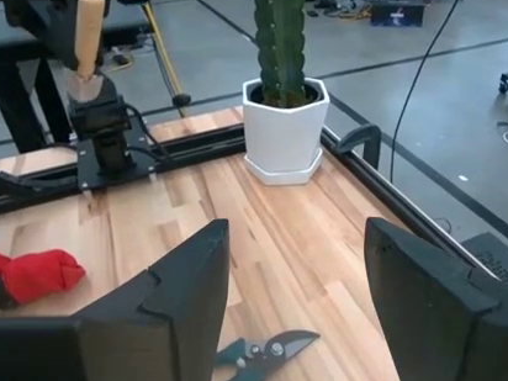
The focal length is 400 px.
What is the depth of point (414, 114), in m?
2.612
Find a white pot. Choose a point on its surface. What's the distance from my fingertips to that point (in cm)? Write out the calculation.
Where the fingertips would meet: pixel (300, 234), depth ≈ 10.9 cm
White pot: pixel (282, 128), depth ≈ 57.9 cm
Forward = object depth - fingertip depth = 57.9 - 10.9 = 47.0 cm
Right of the fingertips ≈ 2.0 cm
Down from the fingertips ≈ -7.3 cm
Distance = √(forward² + right² + down²) = √(47.0² + 2.0² + (-7.3)²) = 47.6 cm
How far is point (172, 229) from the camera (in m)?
0.577
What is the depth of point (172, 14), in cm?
506.7
